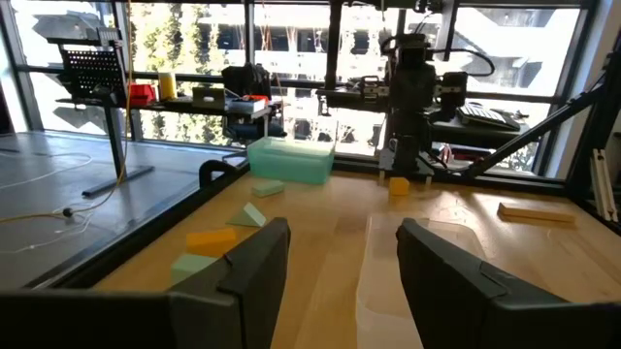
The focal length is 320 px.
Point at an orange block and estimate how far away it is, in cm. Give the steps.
Location: (210, 243)
Edge pixels: (186, 247), (236, 241)
Span in the image = √((236 − 186)² + (247 − 241)²) = 50 px
Real span ≈ 6.3 cm
Distance from the camera = focal length × real span ÷ span in the image = 320 × 6.3 ÷ 50 = 40.3 cm
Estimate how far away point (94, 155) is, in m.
3.842
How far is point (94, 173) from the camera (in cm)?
331.1
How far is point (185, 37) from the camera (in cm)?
337.5
